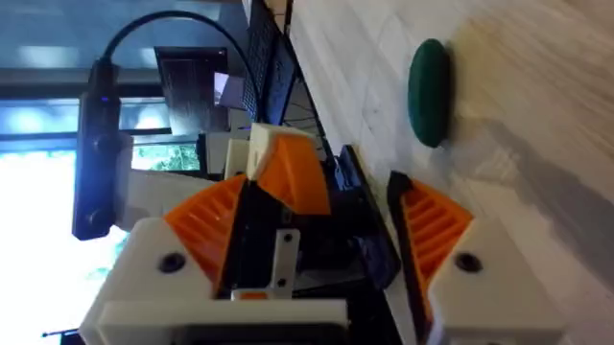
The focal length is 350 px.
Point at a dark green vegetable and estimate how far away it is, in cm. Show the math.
Position in the image: (429, 91)
Endpoints: (431, 38), (431, 147)
Apparent span = 147 - 38 = 109 px
True span ≈ 9.0 cm
Depth = focal length × true span / apparent span = 350 × 9.0 / 109 = 28.9 cm
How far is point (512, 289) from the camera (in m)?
0.10
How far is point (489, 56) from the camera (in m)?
0.25
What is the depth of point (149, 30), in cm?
268.7
